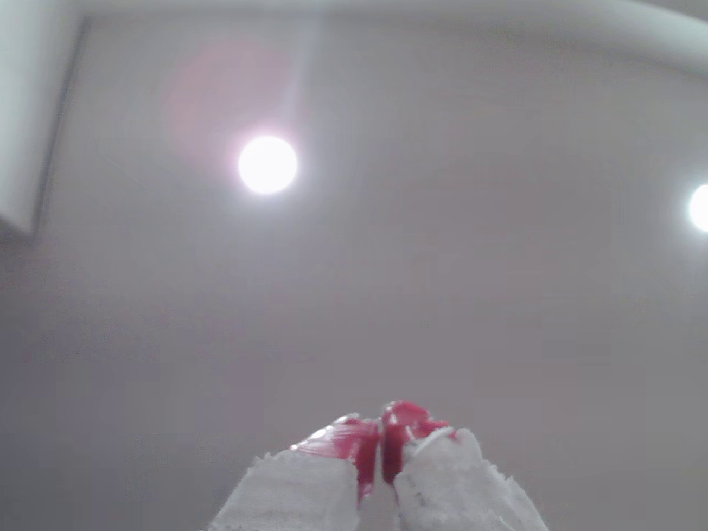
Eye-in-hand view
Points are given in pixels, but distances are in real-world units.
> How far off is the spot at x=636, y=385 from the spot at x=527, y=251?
Around 7.4 in.
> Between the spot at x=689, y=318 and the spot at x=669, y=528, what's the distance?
About 9.3 in apart.
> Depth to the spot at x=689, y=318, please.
I'd say 25.7 in.
